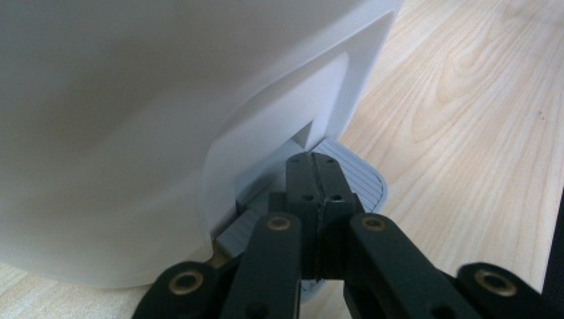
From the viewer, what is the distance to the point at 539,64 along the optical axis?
23.6 centimetres

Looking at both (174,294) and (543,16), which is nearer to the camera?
(174,294)

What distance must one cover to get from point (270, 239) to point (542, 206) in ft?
0.55

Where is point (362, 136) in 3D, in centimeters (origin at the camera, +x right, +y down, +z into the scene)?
(4.9, -1.4, 17.7)

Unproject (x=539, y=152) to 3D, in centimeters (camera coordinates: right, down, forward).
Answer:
(16.0, -0.5, 17.8)

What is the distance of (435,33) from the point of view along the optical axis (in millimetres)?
254

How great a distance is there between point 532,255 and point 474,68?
0.500ft

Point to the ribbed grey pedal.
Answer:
(362, 180)

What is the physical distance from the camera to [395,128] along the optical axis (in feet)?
0.60

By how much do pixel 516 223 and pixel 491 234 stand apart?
0.02m

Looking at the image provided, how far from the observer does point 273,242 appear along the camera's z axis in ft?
0.22

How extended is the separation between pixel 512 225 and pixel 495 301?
122 millimetres

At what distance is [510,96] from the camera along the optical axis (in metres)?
0.21

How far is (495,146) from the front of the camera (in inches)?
7.00

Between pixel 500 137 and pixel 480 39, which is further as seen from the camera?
pixel 480 39

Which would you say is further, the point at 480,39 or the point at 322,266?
the point at 480,39

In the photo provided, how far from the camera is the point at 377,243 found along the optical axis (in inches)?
2.54

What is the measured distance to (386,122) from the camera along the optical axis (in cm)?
18.4
